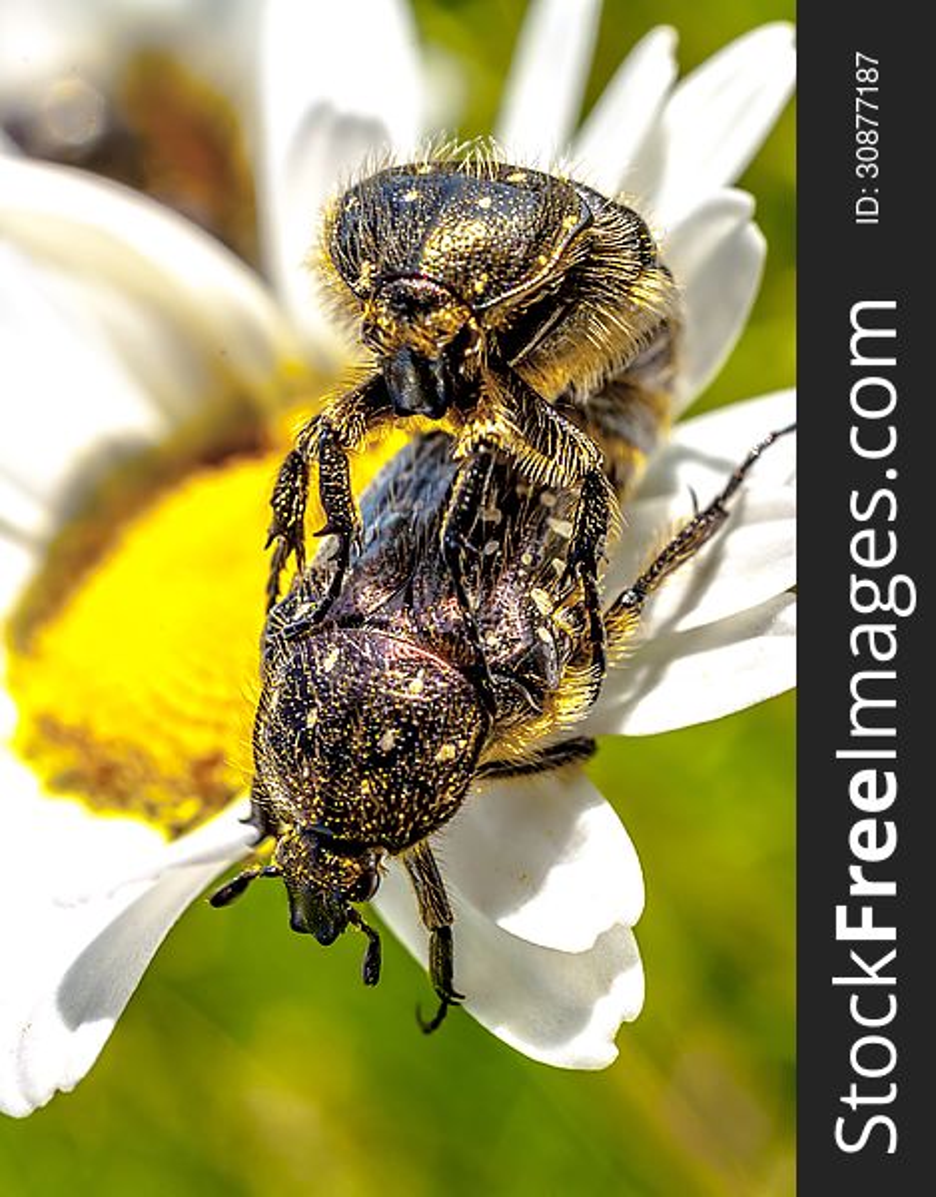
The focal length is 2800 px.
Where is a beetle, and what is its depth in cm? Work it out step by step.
Position in the image: (422, 687)
Endpoints: (290, 914), (787, 429)
Span in pixels = sqrt((787 - 290)^2 + (914 - 429)^2) = 694 px
Actual span ≈ 1.4 cm
Depth = focal length * actual span / span in pixels = 2800 * 1.4 / 694 = 5.6 cm
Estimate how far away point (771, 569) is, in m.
0.060
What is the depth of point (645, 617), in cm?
6.2
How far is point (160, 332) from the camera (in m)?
0.076
